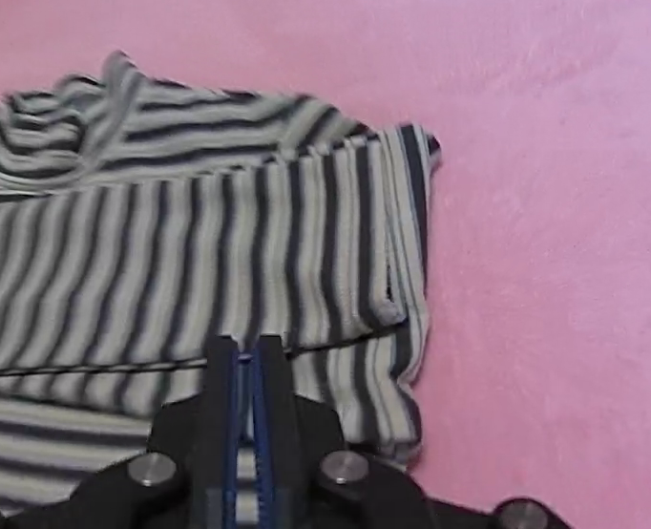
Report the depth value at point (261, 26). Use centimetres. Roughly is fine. 41 cm
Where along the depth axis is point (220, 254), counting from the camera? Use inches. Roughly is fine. 11 in
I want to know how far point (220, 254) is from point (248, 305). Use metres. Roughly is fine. 0.03 m
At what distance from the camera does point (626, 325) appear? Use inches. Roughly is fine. 10 in
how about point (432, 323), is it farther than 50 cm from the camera no
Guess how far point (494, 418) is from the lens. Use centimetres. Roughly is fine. 23 cm
